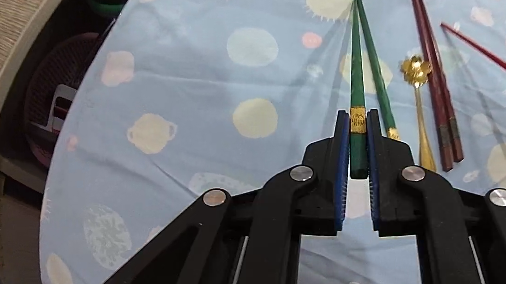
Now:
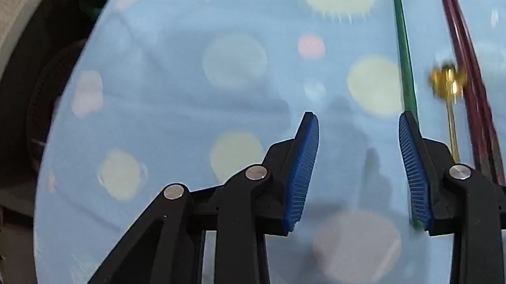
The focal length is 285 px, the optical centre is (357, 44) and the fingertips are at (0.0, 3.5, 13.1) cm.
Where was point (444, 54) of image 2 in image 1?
[414, 52]
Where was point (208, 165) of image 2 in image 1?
[233, 125]
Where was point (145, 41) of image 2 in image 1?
[173, 27]
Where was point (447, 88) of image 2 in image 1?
[415, 75]
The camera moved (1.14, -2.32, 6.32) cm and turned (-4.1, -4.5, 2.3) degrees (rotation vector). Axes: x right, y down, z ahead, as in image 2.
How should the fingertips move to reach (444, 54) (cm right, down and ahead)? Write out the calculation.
Match in image 1: (414, 52)
Lens distortion: small
Corrected for the turn = (414, 52) rotated by (4.1, 4.5, -2.3) degrees = (438, 29)
Shift in y = 29 − 54 = -25 px
Pixels from centre = 29 − 44 = -15 px
Depth = (focal length × move down − pixels from centre × move ahead) ÷ shift = (285 × (-2.32) − (-15) × 6.32) ÷ (-25) = (-661.2 − (-94.8)) ÷ (-25) = -566.4 ÷ (-25) = 22.7 cm
Right of the camera ≈ 7.1 cm
Down from the camera ≈ 0.8 cm
Offset = (right, down, depth) − fingertips = (7.1, 0.8, 22.7) − (0.0, 3.5, 13.1) = (7.1, -2.7, 9.6) cm
Between the fingers? no
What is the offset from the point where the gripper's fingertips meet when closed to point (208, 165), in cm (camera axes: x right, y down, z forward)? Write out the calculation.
Match in image 1: (233, 125)
Lens distortion: too large to triangulate
Estimated depth ≈ 14.2 cm
Right of the camera ≈ -8.9 cm
Down from the camera ≈ 7.2 cm
Offset = (right, down, depth) − fingertips = (-8.9, 7.2, 14.2) − (0.0, 3.5, 13.1) = (-8.9, 3.7, 1.1) cm
Between the fingers? no
